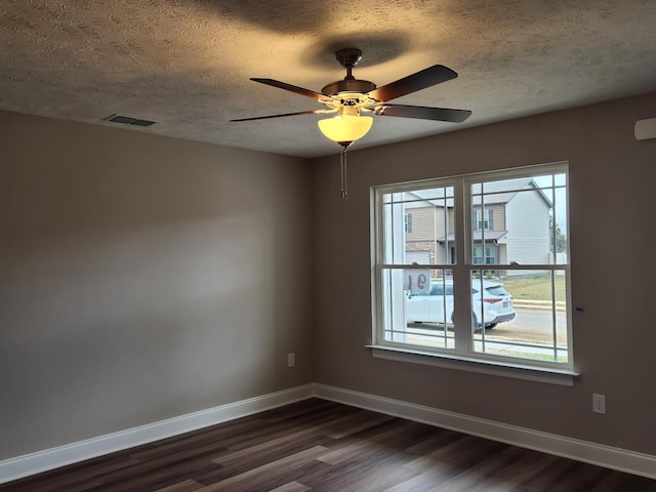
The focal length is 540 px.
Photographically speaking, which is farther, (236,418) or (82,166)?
(236,418)

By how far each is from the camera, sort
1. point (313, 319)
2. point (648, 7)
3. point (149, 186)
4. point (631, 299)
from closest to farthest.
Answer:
point (648, 7), point (631, 299), point (149, 186), point (313, 319)

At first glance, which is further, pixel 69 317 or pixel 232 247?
pixel 232 247

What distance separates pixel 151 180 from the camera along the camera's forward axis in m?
4.26

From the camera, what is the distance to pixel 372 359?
193 inches

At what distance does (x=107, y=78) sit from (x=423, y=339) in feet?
10.4

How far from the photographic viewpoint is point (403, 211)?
4.82 m

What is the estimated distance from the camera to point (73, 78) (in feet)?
9.67

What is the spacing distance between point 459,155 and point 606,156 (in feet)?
3.59

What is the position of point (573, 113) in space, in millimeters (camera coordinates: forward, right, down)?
(3680, 1688, -913)

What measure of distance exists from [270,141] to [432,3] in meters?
2.63

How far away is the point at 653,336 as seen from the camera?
3.34 m

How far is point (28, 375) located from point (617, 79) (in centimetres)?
412

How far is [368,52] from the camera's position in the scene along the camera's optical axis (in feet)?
8.63

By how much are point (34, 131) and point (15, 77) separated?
81cm

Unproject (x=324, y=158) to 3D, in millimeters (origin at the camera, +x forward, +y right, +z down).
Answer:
(5336, -36, -874)

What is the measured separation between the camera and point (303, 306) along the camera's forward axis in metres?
5.36

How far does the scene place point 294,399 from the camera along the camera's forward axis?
520cm

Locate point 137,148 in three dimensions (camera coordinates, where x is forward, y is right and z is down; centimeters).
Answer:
(418, -148, -76)

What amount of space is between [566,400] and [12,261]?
386 centimetres

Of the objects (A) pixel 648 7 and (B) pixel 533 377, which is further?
(B) pixel 533 377

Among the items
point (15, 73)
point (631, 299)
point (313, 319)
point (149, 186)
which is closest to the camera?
point (15, 73)

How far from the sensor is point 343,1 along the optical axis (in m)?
2.10
